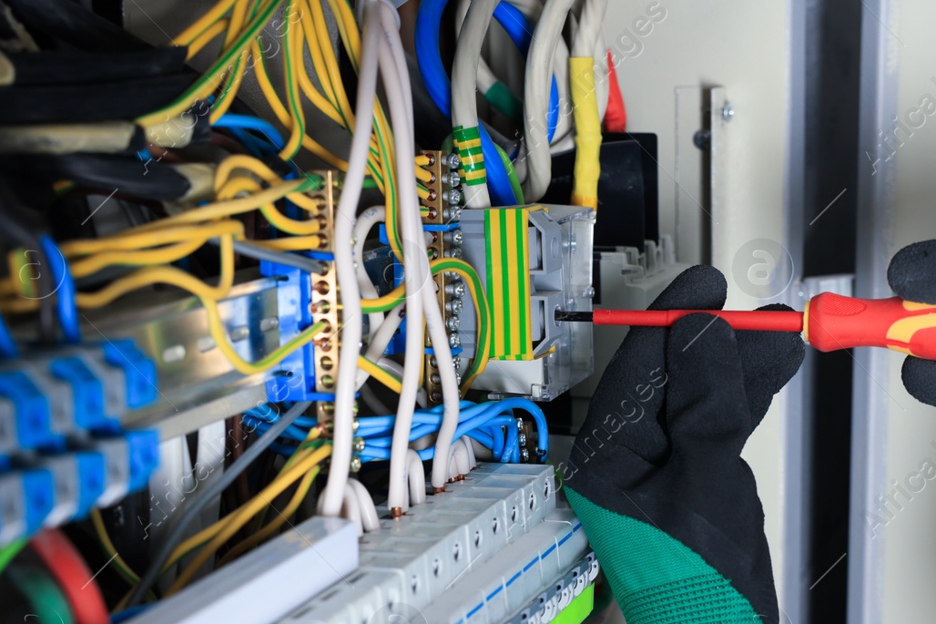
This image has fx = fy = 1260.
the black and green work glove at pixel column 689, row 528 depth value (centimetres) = 54
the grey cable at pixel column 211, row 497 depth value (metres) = 0.48
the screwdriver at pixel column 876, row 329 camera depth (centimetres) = 52
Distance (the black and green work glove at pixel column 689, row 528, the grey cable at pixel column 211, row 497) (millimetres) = 196
